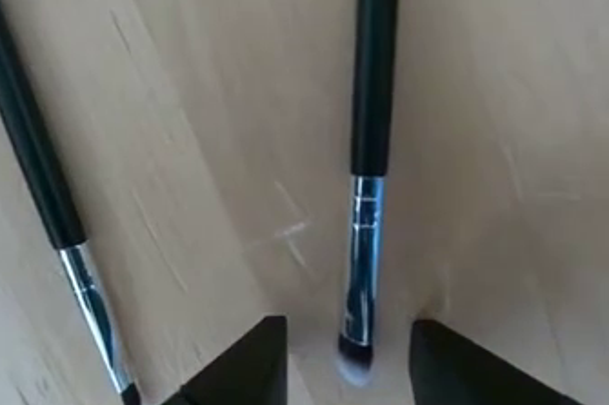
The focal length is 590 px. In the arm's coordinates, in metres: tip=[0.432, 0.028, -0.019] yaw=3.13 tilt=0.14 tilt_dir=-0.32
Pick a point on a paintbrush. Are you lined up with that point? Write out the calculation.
Paintbrush: at (371, 95)
Where the gripper would land: (357, 344)
Error right in the image ~ 0.001 m
Error up in the image ~ 0.045 m
Image right, in the arm's axes = (cos(yaw), sin(yaw)) = (cos(3.13), sin(3.13)) = (-1.000, 0.012)
Image up, in the arm's axes = (-sin(yaw), cos(yaw)) = (-0.012, -1.000)
Move = error right * image right + error up * image up = 0.001 * (-1.000, 0.012) + 0.045 * (-0.012, -1.000) = (-0.002, -0.045) m
Goal = tip + move = (0.432, 0.028) + (-0.002, -0.045) = (0.430, -0.017) m
Distance to move = sqrt((-0.002)**2 + (-0.045)**2) = 0.045 m
Lined up (within 0.02 m)? 0.045 >= 0.02, so no
